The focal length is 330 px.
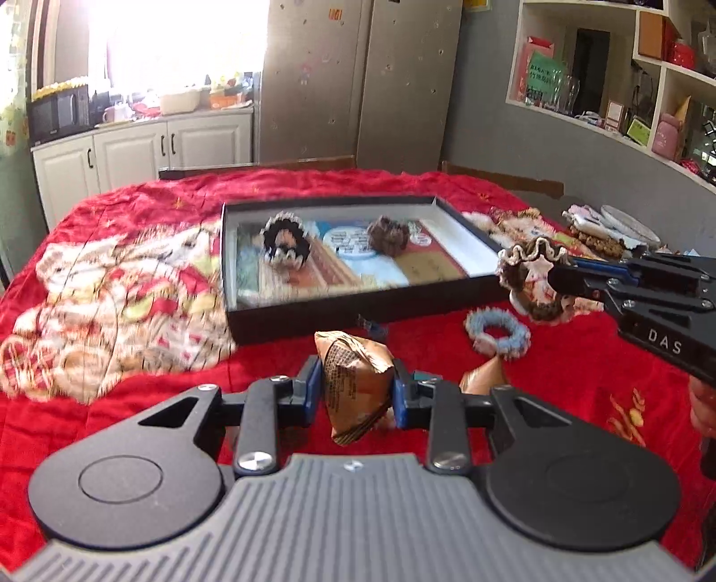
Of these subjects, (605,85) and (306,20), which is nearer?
(306,20)

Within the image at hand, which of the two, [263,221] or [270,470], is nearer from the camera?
[270,470]

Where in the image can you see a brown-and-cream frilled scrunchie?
(533, 278)

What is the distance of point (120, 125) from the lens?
1.262 metres

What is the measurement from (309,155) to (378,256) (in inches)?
45.64

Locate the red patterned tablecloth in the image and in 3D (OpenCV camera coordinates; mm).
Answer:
[134,403], at (-161, 88, 195)

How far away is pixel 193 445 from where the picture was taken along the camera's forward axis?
0.062 m

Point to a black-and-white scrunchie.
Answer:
(285, 240)

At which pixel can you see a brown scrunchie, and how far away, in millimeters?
(388, 235), 384 millimeters

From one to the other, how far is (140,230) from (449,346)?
424mm

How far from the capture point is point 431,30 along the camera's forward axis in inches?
46.78

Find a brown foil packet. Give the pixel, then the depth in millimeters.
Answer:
(354,385), 129 millimeters

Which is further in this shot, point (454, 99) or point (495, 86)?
point (454, 99)

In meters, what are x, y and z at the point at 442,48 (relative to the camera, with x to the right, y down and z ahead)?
(0.421, -1.126, 1.260)

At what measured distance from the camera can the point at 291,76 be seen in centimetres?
116.4

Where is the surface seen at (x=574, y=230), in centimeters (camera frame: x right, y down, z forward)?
(48.8, -11.8, 61.5)

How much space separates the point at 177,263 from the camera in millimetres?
345

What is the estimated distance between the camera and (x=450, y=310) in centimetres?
32.6

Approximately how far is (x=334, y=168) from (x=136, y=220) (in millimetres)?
451

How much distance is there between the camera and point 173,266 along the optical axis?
1.113 ft

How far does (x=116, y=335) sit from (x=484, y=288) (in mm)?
364

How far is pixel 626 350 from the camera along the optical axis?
0.963ft

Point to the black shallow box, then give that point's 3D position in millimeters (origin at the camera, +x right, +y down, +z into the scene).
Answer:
[313,314], at (-33, 24, 267)
